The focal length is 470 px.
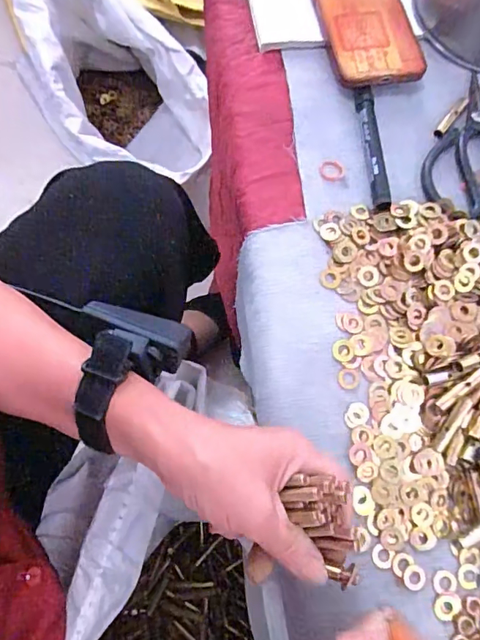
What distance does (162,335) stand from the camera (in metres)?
0.307

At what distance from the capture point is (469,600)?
31.0cm

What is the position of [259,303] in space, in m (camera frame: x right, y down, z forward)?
(0.015, -0.012, 0.378)

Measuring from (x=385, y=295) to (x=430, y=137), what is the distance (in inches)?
6.01

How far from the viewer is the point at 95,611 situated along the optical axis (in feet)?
1.049

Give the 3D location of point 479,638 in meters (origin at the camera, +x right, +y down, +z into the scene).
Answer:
(0.158, 0.210, 0.300)

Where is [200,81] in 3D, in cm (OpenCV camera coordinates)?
(-5.3, -31.0, 64.8)

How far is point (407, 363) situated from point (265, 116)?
0.237 m

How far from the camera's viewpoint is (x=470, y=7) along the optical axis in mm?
412

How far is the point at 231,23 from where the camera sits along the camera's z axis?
1.467 feet

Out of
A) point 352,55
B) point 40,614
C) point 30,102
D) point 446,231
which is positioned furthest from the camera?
point 30,102

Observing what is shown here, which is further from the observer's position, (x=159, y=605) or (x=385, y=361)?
(x=159, y=605)

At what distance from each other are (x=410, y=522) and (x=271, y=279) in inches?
8.12

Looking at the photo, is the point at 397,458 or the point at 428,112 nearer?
the point at 397,458

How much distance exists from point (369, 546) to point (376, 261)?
0.698ft

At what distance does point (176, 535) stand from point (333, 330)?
1.189ft

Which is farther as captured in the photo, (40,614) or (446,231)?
(446,231)

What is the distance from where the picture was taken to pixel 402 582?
314mm

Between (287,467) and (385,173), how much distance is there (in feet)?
0.852

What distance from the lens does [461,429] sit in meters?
0.333

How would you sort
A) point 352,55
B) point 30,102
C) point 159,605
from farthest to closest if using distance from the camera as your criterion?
point 30,102
point 159,605
point 352,55

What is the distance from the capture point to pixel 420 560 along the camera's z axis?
319 mm

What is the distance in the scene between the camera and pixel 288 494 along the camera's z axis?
265mm
